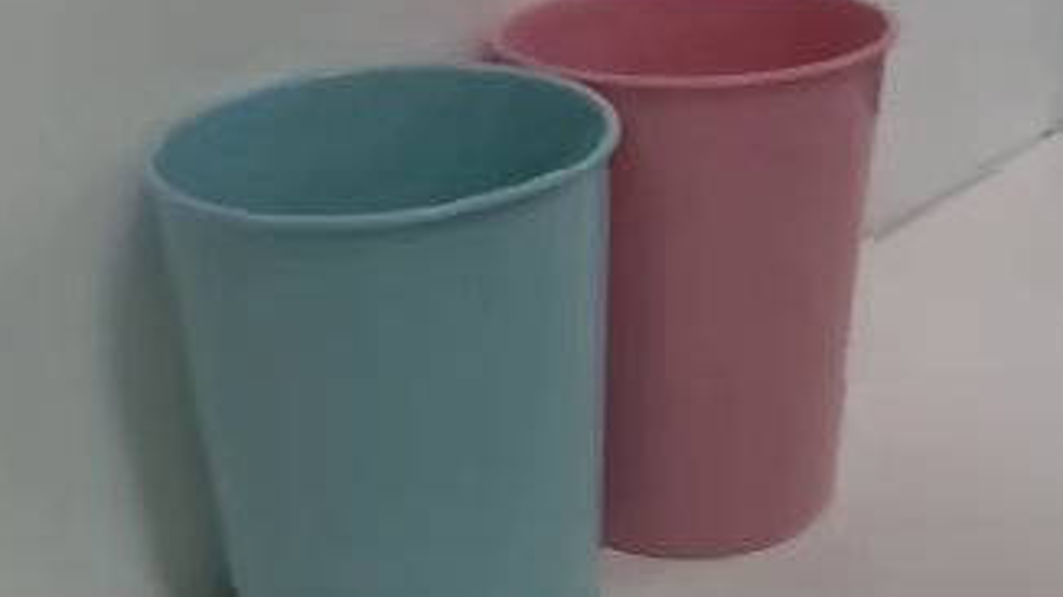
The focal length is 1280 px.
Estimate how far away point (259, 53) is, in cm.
49.6
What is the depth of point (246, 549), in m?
0.474
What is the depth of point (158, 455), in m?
0.531
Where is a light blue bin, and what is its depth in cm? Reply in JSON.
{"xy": [405, 445], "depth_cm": 42.2}
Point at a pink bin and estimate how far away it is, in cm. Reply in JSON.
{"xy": [728, 285], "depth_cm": 51.2}
